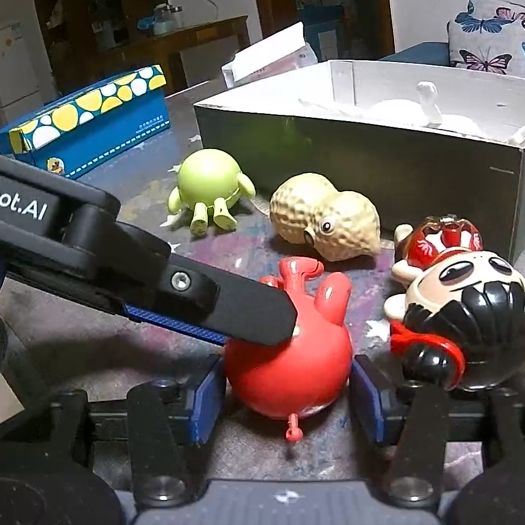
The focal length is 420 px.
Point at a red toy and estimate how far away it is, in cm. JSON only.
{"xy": [287, 364], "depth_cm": 13.5}
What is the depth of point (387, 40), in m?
1.985
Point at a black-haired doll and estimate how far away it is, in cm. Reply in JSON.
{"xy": [475, 307], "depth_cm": 12.3}
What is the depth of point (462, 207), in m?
0.211
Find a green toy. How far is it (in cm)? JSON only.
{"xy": [207, 182], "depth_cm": 28.9}
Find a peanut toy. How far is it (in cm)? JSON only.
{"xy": [327, 222], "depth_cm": 22.4}
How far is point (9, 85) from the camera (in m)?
3.324
